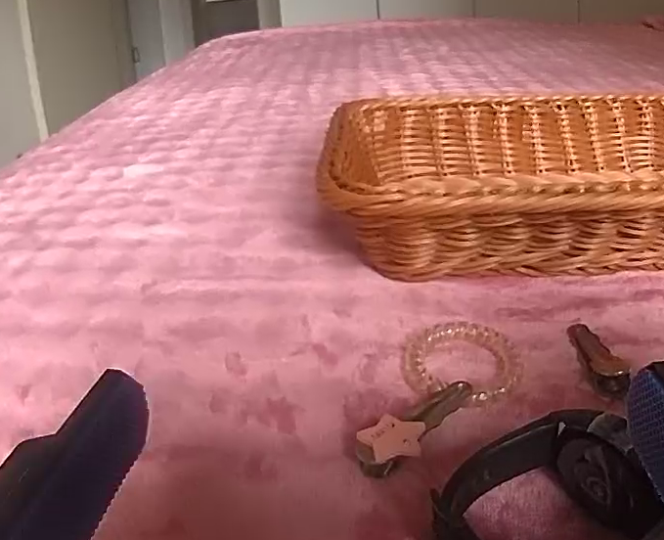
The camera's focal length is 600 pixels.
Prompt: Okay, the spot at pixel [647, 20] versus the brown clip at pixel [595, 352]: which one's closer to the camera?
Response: brown clip at pixel [595, 352]

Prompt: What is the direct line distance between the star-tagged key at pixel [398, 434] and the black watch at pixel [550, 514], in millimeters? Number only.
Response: 59

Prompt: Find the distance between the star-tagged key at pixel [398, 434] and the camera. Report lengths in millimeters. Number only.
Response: 203

